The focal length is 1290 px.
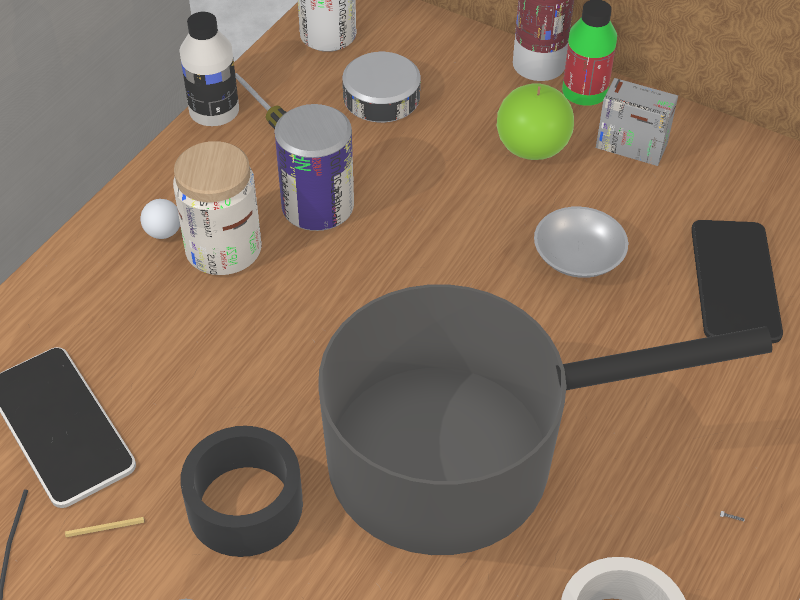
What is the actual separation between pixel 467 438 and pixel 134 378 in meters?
0.310

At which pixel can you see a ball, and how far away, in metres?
(160, 218), 1.267 metres

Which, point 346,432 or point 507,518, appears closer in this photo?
point 507,518

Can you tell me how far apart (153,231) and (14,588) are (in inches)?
15.01

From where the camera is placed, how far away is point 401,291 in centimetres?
110.3

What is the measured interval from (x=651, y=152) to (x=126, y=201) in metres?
0.547

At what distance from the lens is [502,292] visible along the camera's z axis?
4.114 feet

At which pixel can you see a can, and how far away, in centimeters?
[381,87], 139.2 centimeters

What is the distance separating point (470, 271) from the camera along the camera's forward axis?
1.271 metres

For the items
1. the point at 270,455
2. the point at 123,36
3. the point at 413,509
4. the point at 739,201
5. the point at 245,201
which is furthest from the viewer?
the point at 123,36

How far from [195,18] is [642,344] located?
0.561m

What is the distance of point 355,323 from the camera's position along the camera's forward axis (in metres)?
1.094

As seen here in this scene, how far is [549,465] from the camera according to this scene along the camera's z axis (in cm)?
107.5

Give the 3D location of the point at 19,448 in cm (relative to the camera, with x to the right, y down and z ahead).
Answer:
(-33.4, 13.0, 113.6)

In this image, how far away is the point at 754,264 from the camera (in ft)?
4.160

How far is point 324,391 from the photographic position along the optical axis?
106.5 centimetres

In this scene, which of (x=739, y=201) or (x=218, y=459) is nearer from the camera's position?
(x=218, y=459)

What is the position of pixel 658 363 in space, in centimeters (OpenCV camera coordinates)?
(20.8, 5.1, 104.3)

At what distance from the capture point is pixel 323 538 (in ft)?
3.545
